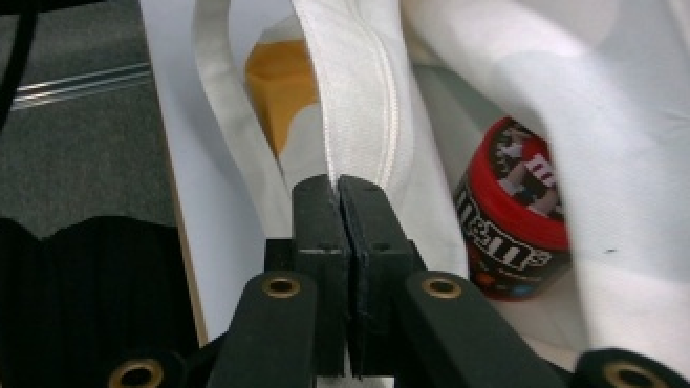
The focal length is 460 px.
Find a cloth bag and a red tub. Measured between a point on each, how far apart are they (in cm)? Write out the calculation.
Cloth bag: at (649, 70), depth ≈ 16.2 cm
Red tub: at (514, 212), depth ≈ 18.5 cm
Gap across the image ≈ 6.4 cm
Depth gap = 18.5 - 16.2 = 2.3 cm
Distance = sqrt(gap across the image^2 + depth gap^2) = sqrt(6.4^2 + 2.3^2) = 6.8 cm
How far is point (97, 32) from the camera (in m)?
1.39
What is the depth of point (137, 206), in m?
1.05
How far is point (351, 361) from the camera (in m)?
0.09
